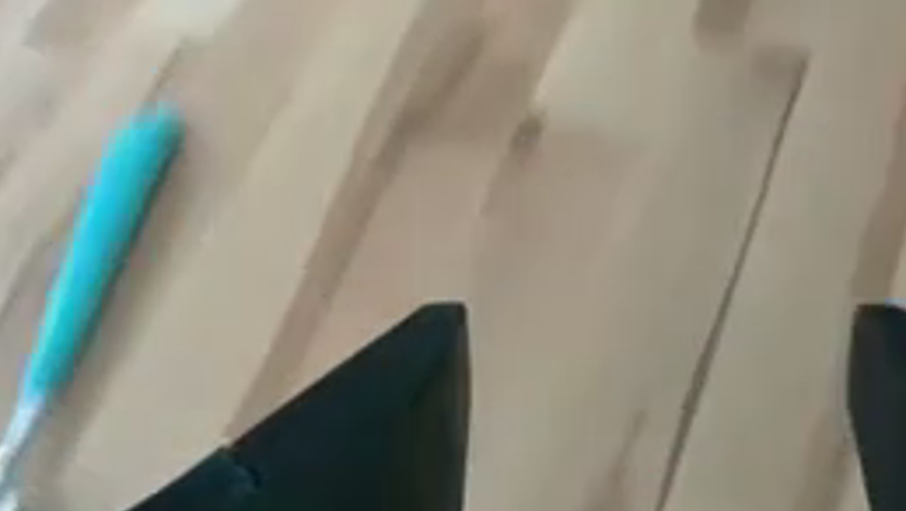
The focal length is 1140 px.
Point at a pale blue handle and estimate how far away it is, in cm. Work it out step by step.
Pixel: (141, 145)
Endpoints: (24, 399), (159, 110)
Span in the image = √((159 - 24)² + (399 - 110)²) = 319 px
Real span ≈ 10.7 cm
Depth = focal length × real span / span in the image = 1140 × 10.7 / 319 = 38.2 cm
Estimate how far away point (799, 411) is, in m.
0.311
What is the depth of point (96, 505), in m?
0.330
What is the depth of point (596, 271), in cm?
34.8
